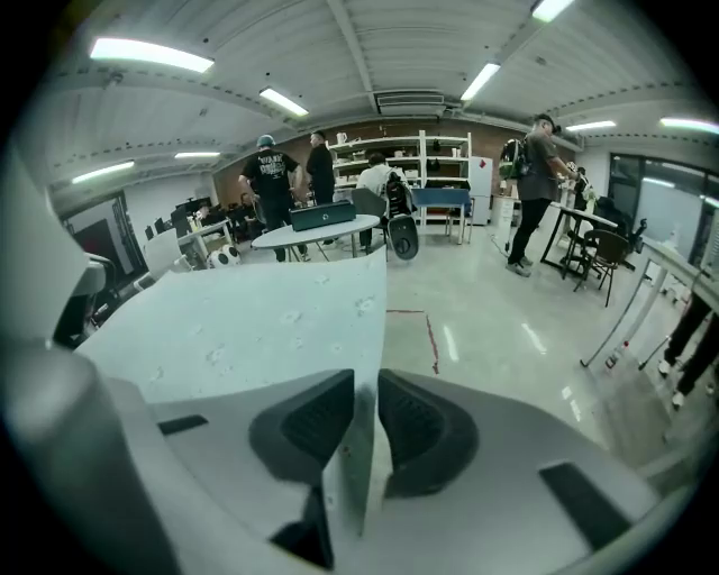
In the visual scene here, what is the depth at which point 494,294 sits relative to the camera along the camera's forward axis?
1231 mm

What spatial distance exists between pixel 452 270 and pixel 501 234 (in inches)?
87.41

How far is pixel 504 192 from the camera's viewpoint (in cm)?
311.3

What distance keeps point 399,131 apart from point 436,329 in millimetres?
4188

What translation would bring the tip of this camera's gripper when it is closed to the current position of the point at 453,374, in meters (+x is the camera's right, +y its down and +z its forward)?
(0.443, 0.395, 0.632)

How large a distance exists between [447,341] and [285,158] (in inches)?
90.63

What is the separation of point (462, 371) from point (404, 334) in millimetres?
395

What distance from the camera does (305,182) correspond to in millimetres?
3894

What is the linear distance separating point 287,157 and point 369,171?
38.03 inches

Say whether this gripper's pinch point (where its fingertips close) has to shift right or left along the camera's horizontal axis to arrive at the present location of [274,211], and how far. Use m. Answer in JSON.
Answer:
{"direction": "left", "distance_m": 1.024}

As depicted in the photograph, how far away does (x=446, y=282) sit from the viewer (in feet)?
4.812

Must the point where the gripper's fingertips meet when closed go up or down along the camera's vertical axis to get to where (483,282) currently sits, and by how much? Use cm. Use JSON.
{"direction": "up", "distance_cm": 8.1}

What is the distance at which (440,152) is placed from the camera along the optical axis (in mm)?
2841

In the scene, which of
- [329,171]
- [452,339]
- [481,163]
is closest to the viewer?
[452,339]

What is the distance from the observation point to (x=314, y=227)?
576mm

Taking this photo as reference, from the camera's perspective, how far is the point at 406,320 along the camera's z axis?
1.118 m

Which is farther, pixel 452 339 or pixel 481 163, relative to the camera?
pixel 481 163

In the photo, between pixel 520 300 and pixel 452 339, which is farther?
pixel 520 300

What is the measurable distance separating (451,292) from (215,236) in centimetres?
371.0

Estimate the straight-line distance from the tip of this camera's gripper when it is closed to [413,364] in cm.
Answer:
85.5

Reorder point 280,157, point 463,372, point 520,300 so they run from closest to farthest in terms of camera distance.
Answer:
point 463,372
point 520,300
point 280,157

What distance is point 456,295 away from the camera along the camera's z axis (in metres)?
1.284

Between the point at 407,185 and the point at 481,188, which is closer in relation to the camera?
the point at 407,185

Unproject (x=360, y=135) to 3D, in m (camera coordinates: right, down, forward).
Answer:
(-0.142, -3.447, 3.133)

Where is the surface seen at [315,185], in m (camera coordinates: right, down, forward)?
(-0.720, -1.406, 2.136)

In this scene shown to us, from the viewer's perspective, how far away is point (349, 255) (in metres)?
2.238

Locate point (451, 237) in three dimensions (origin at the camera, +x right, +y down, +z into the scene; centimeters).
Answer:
(141.5, -80.1, 260.3)
